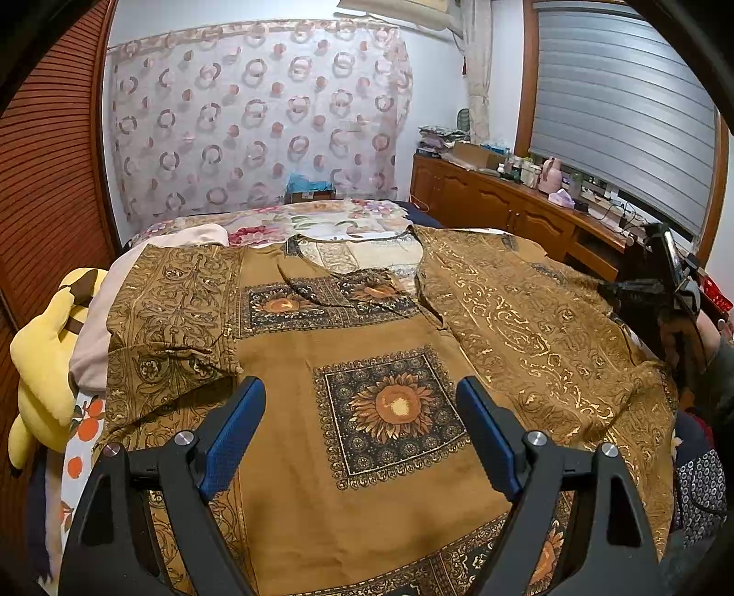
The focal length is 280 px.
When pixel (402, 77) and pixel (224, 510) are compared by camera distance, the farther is pixel (402, 77).
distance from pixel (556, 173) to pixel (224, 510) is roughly 1.90 m
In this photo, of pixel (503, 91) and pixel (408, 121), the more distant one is pixel (408, 121).
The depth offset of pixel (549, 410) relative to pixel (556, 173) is -1.08 m.
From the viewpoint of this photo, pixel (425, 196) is 2.13 m away.
